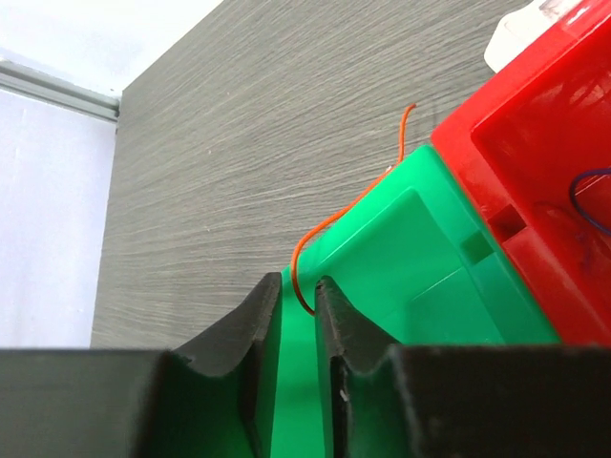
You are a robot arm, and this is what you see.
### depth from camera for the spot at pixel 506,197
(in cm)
9.6

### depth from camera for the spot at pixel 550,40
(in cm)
9.9

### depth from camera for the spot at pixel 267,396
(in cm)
9.0

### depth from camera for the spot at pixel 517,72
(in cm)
10.3

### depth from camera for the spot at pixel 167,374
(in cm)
3.6

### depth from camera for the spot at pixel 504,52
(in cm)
15.9

